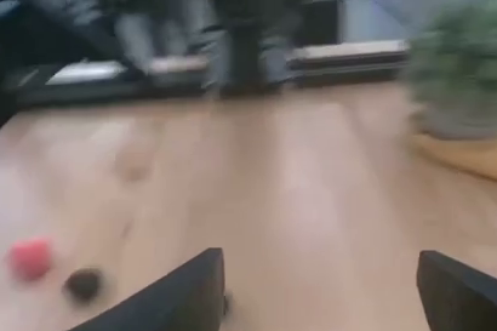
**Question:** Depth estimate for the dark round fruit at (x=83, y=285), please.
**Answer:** approx. 28.6 centimetres

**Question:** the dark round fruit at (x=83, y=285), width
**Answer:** approx. 2.6 centimetres

